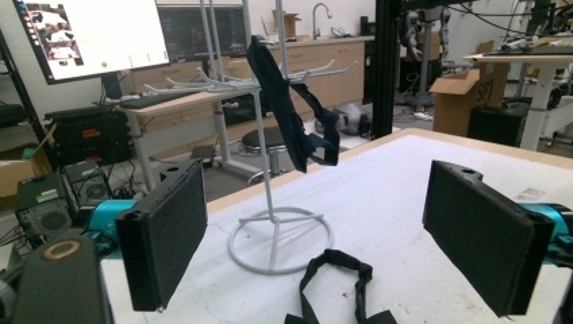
1. In this picture, how far from the camera is the stand seen at (276,239)?
35 cm
2. Depth-wise, the surface at (219,37) or the surface at (338,296): which comes first?
the surface at (338,296)
3. Quick one: depth of the surface at (434,34)?
345 cm
4. How much distance separates the camera from the surface at (16,51)?
223 cm
5. Range to the surface at (379,120)?
154 cm
